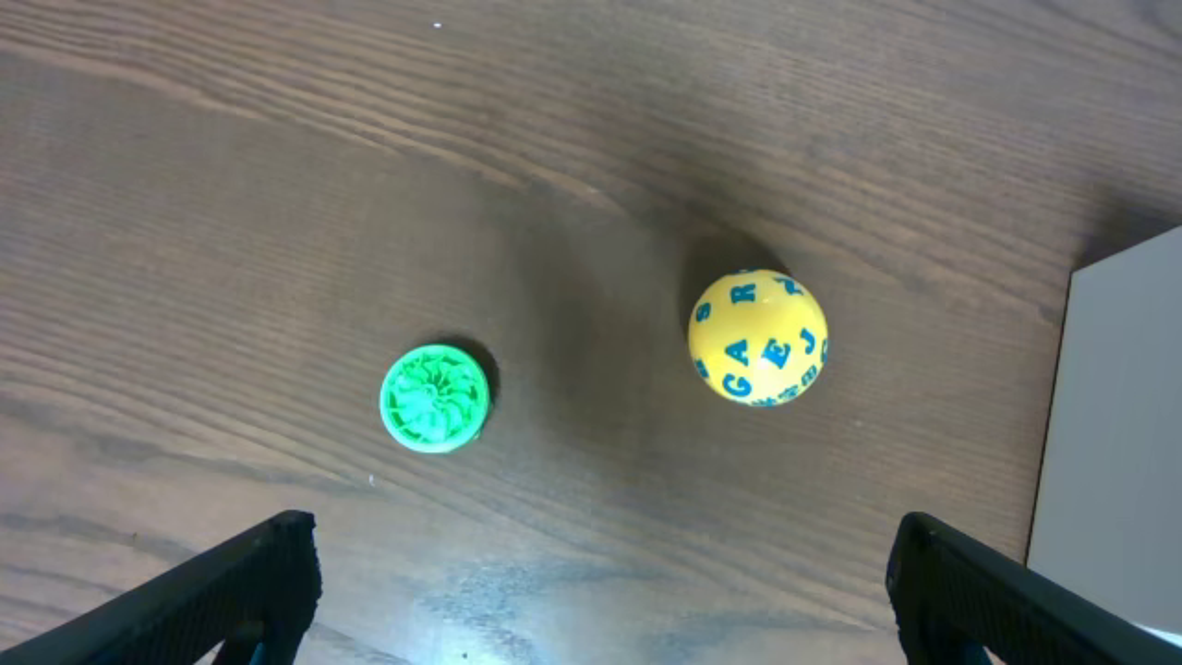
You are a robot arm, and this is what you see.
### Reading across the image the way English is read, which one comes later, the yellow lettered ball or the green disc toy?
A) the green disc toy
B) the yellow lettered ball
B)

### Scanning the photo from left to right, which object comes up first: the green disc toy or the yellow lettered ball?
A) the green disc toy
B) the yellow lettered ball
A)

